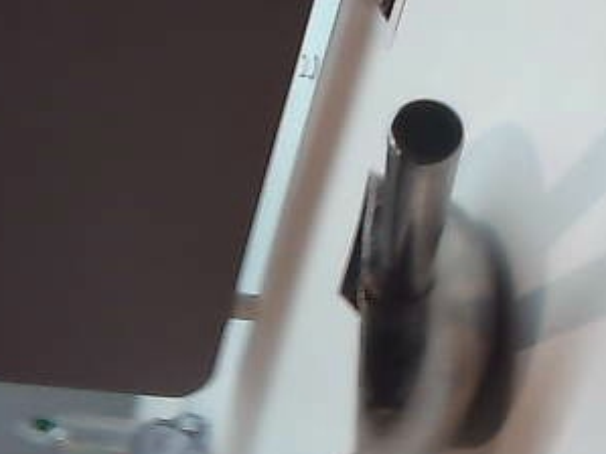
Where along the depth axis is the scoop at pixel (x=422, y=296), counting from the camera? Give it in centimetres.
It's about 30.7 cm away.
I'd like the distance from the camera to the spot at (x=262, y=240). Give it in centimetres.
Maybe 80.2 cm.
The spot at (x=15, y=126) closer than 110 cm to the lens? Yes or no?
Yes.
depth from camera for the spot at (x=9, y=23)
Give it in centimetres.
It's roughly 64.6 cm from the lens.
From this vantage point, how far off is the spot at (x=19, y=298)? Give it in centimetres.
About 76.8 cm.
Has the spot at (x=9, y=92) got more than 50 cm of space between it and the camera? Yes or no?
Yes.
